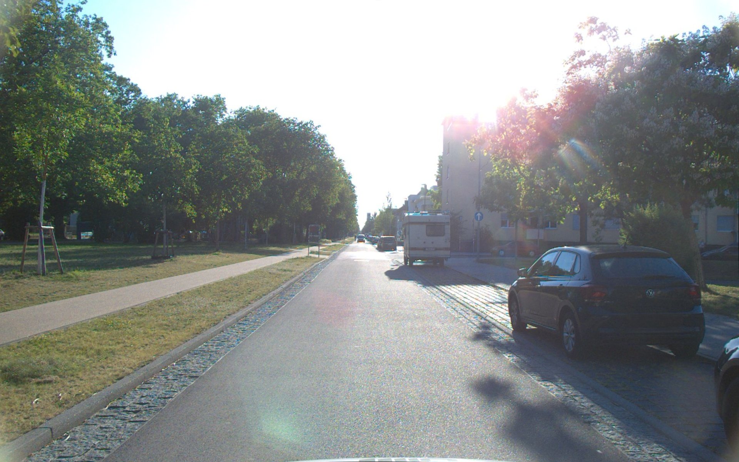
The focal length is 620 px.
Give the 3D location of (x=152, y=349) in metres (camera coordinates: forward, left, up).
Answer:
(8.26, 2.97, -1.54)

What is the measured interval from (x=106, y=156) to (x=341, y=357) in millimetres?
42919

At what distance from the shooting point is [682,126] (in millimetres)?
12235

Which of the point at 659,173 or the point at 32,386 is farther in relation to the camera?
the point at 659,173

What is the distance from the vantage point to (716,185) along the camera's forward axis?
1351 centimetres

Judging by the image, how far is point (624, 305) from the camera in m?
7.37

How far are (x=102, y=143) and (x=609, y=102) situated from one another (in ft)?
137

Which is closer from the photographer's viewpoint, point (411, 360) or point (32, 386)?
point (32, 386)

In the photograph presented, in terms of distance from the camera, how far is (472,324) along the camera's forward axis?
37.7 ft

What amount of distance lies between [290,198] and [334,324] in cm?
5350

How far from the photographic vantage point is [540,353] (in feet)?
28.4

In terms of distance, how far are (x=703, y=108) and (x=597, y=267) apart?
7146 mm

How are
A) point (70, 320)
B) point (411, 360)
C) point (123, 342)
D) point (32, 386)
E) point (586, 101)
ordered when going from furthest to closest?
point (586, 101) → point (70, 320) → point (123, 342) → point (411, 360) → point (32, 386)

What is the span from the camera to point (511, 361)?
801 cm

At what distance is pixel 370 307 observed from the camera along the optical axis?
1385cm

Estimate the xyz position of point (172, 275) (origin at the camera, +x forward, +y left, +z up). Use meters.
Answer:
(20.64, 6.74, -1.53)

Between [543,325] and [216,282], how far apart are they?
1152 centimetres

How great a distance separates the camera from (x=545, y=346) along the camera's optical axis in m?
9.18

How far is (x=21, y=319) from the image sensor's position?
983 cm

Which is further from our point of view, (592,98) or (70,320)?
(592,98)

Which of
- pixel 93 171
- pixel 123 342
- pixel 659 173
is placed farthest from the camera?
pixel 93 171

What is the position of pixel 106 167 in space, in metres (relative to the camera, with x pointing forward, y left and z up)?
(48.47, 20.95, 4.45)

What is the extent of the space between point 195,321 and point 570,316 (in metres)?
6.38
